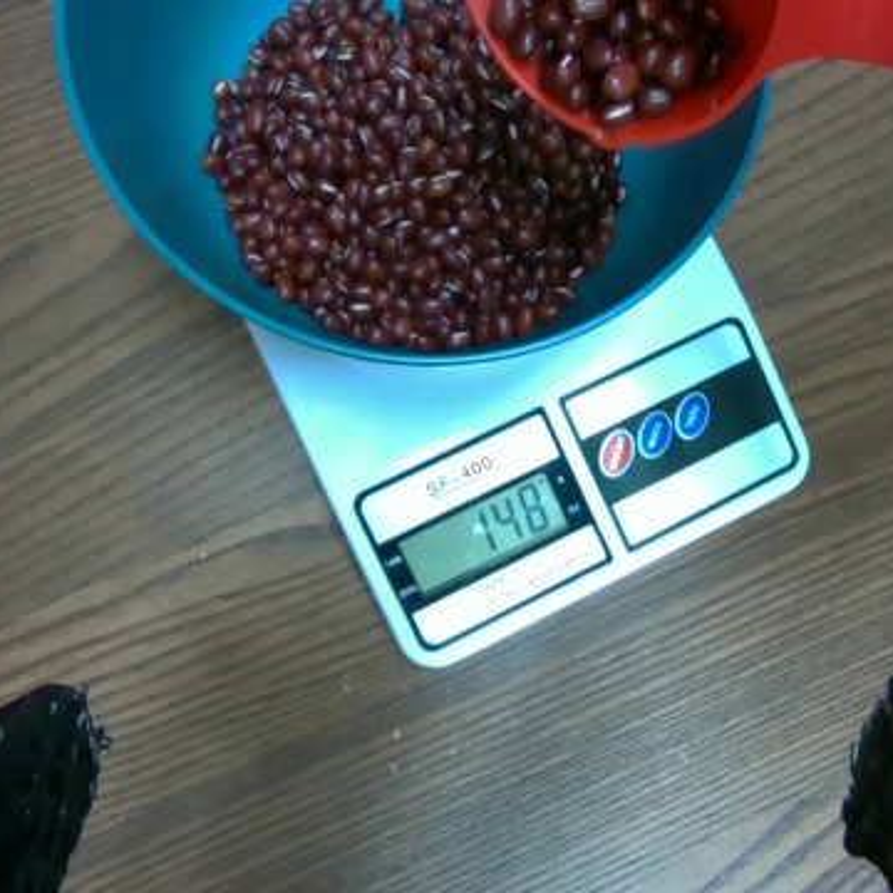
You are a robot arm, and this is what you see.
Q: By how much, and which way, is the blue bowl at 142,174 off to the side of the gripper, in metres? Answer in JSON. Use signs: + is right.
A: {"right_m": -0.084}
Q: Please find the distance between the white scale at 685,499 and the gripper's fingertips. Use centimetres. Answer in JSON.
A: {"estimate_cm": 18.6}
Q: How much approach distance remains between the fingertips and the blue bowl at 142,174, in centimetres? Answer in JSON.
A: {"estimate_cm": 13.3}
